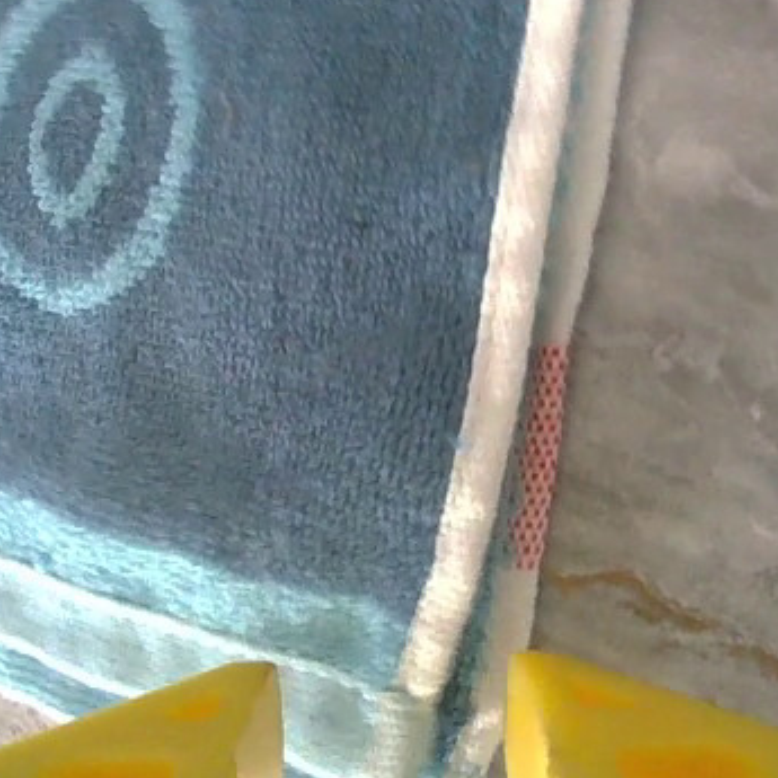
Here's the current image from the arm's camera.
sideways offset of the towel at (134,186) from fingertips: left: 3.5 centimetres
the towel at (134,186) forward distance from tips along the gripper's axis: 4.9 centimetres
Cam-frame gripper up/down to face the towel at (134,186): up
